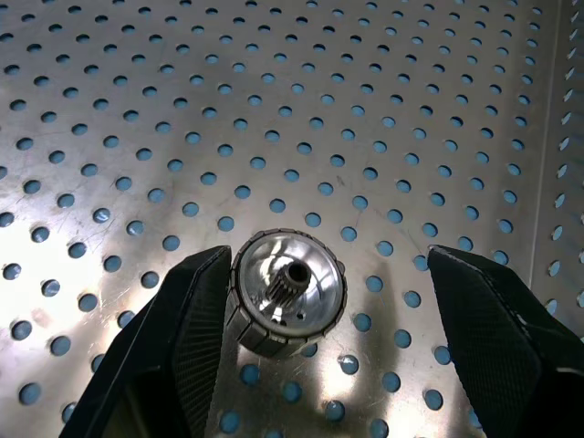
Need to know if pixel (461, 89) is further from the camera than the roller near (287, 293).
Yes
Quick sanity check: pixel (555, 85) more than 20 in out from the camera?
No
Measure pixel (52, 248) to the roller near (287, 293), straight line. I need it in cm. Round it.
10 cm
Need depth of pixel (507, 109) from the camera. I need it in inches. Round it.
8 in
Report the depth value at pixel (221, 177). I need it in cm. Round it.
16 cm
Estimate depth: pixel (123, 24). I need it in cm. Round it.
19 cm
